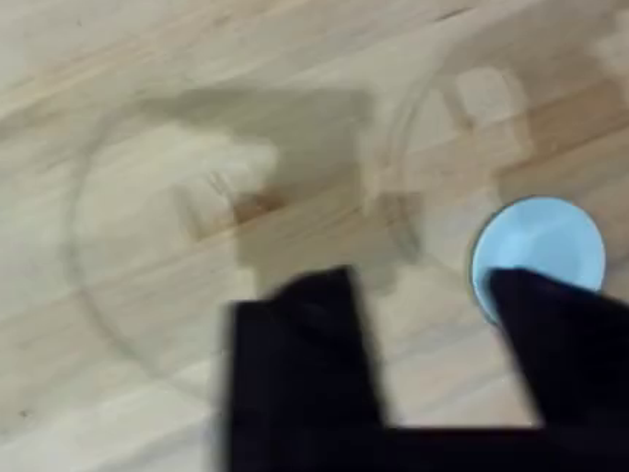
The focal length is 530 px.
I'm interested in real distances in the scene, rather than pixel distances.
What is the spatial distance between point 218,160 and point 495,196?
8.84 inches

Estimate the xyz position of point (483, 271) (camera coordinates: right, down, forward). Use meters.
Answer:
(0.138, 0.029, 0.437)

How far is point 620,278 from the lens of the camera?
461mm

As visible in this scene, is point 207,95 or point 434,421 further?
point 434,421

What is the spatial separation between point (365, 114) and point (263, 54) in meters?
0.090

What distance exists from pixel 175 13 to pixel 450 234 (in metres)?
0.271

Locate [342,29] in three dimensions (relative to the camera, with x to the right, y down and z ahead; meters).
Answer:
(0.021, -0.156, 0.405)

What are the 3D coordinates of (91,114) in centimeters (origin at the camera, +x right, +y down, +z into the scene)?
(-16.5, -8.9, 38.9)

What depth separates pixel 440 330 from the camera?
1.461 feet

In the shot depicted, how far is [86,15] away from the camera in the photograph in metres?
0.381

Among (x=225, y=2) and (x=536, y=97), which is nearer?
(x=225, y=2)

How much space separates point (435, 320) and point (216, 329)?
0.590 feet

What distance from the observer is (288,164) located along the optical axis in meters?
0.412

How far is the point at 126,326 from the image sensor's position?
41.1 centimetres

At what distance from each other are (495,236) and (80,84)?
34.0 centimetres

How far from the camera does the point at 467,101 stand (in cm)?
42.5

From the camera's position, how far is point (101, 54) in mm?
385

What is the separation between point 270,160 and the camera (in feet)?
1.344

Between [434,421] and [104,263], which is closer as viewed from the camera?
[104,263]

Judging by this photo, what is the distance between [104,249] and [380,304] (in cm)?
22.2

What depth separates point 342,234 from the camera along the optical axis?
42.4 cm
